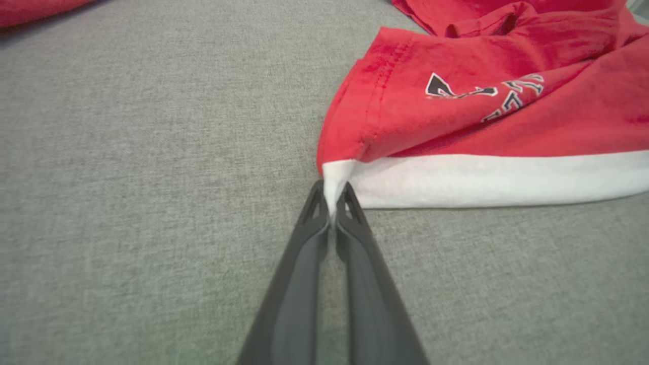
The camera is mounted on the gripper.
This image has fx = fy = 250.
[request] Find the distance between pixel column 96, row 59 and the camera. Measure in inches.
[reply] 5.5 inches.
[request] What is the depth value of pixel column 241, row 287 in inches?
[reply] Approximately 3.4 inches.
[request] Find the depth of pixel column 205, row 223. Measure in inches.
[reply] Depth: 3.8 inches.
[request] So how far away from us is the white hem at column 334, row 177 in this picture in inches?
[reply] Maybe 3.8 inches.
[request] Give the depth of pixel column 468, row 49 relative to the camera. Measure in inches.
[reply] The depth is 6.0 inches.
